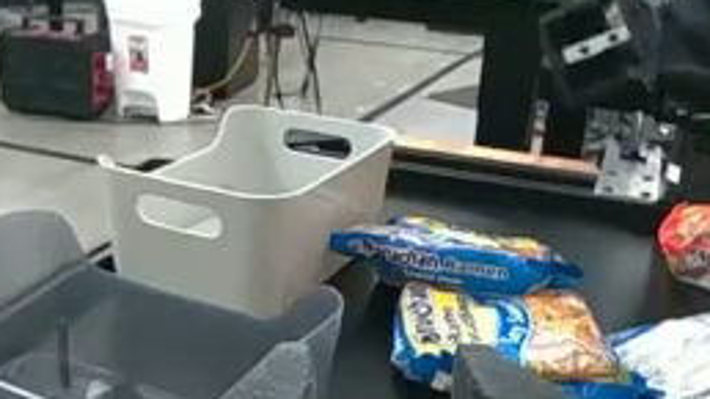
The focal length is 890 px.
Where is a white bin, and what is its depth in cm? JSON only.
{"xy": [227, 218], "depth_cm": 50.7}
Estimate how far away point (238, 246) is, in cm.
51.1
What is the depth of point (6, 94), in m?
4.433
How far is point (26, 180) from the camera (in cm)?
344.8
